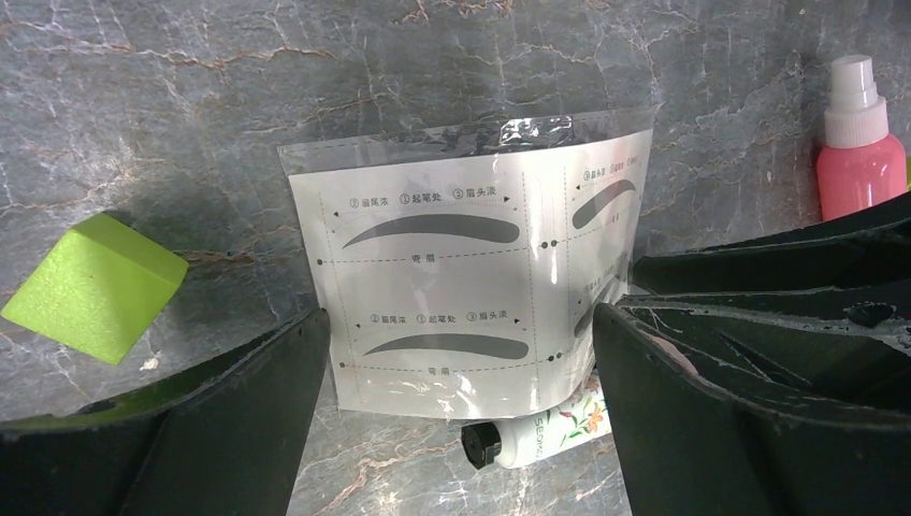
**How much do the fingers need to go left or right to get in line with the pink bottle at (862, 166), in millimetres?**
right by 190

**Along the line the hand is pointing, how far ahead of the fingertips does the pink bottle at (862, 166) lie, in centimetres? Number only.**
8.9

